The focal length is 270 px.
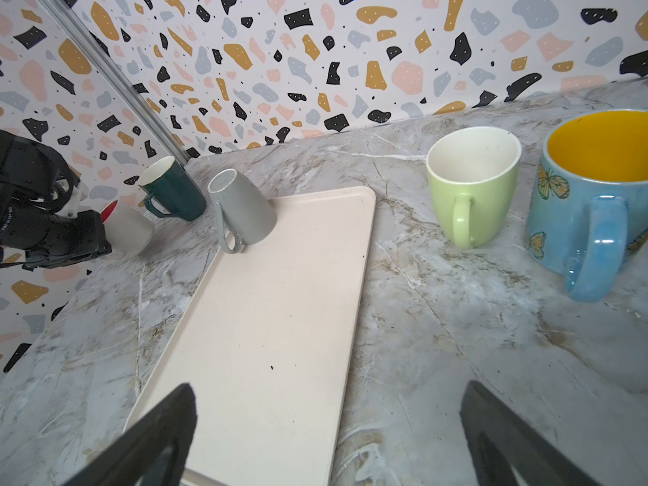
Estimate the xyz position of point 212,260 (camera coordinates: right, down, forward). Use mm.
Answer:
(-200, 29, 491)

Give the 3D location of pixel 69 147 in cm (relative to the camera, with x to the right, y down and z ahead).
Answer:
(-59.3, -20.8, 64.4)

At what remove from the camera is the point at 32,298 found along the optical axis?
0.595 metres

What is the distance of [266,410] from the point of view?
11.49 inches

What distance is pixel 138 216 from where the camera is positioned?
1.786 ft

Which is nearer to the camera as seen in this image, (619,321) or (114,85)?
(619,321)

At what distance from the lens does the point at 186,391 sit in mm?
91

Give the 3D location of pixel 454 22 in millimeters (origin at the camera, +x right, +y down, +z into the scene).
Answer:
(205, -323, 420)

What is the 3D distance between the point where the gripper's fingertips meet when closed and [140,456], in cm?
5.5

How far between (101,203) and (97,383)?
0.461 metres

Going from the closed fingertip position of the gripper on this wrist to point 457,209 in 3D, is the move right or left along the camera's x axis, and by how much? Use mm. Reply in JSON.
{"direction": "right", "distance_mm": 117}

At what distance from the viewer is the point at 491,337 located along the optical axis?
9.98 inches

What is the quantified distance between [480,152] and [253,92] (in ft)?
1.753

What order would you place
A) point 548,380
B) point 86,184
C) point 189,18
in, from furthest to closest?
point 86,184
point 189,18
point 548,380

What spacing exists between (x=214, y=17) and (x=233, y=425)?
25.81 inches

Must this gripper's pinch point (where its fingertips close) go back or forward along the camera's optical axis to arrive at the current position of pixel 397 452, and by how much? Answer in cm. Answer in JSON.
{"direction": "forward", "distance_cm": 13.5}

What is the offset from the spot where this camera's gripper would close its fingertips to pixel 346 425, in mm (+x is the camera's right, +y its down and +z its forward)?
(19, 110, 161)

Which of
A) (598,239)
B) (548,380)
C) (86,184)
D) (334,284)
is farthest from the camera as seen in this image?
(86,184)

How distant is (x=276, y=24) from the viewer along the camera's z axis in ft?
1.681

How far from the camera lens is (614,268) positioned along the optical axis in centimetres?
17.6

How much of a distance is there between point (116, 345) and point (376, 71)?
637mm

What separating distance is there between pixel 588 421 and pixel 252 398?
0.980ft

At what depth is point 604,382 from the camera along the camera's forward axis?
0.678 ft

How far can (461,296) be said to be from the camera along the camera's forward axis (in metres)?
0.287

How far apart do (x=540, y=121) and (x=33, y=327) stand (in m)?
1.018

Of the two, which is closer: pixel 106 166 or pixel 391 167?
pixel 391 167

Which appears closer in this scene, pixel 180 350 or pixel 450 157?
pixel 450 157
